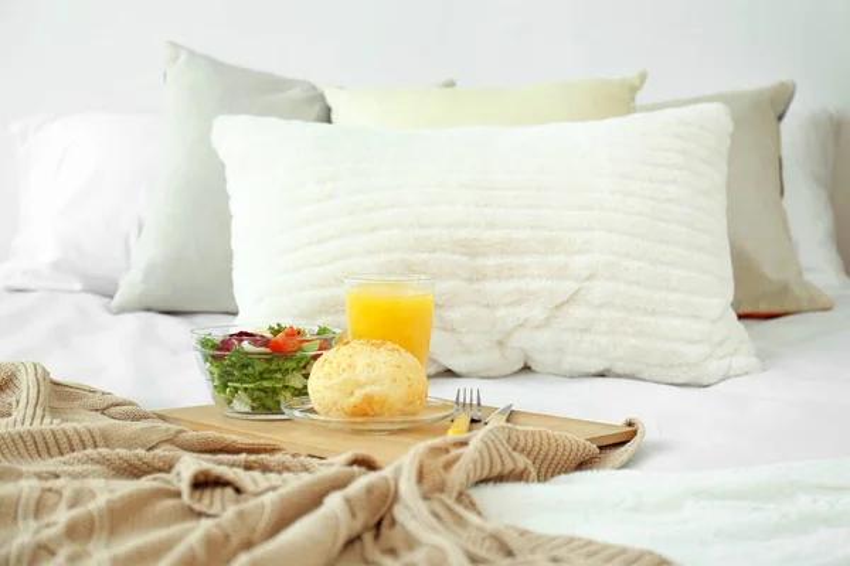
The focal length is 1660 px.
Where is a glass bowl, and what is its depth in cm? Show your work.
Pixel: (259, 365)
Opposite edges: (204, 375), (340, 343)
Apparent size = sqrt((340 - 204)^2 + (375 - 343)^2) = 140 px
Real size: about 12.6 cm
Distance = focal length * real size / apparent size = 1660 * 12.6 / 140 = 149.4 cm
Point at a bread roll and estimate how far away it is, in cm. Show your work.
Pixel: (367, 381)
Opposite edges: (308, 381), (427, 381)
Apparent size = 427 - 308 = 119 px
Real size: about 10.1 cm
Distance = focal length * real size / apparent size = 1660 * 10.1 / 119 = 140.9 cm
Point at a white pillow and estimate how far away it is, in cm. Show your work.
Pixel: (502, 237)
Opposite edges: (234, 203), (731, 266)
Apparent size = sqrt((731 - 234)^2 + (266 - 203)^2) = 501 px
Real size: about 51.7 cm
Distance = focal length * real size / apparent size = 1660 * 51.7 / 501 = 171.3 cm
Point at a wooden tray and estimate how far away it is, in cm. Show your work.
Pixel: (371, 443)
Opposite edges: (155, 413), (635, 430)
Apparent size = sqrt((635 - 155)^2 + (430 - 413)^2) = 480 px
Real size: about 40.5 cm
Distance = focal length * real size / apparent size = 1660 * 40.5 / 480 = 140.1 cm
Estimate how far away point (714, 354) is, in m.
1.696
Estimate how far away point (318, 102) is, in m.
2.284
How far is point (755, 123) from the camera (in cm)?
220.7
